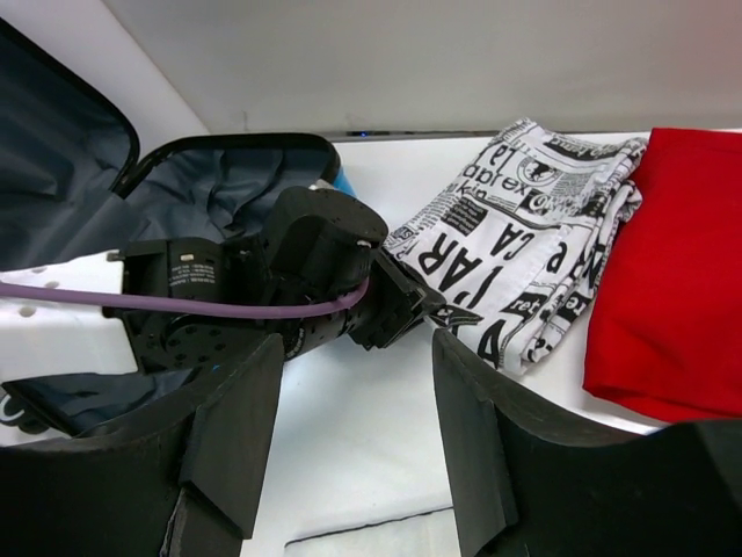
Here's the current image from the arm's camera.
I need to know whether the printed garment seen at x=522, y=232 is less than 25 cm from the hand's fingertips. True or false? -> false
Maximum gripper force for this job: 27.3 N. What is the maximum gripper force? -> 27.3 N
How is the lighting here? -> The scene is brightly and fairly evenly lit.
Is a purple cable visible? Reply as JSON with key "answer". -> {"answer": "yes"}
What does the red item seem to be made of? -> Fabric
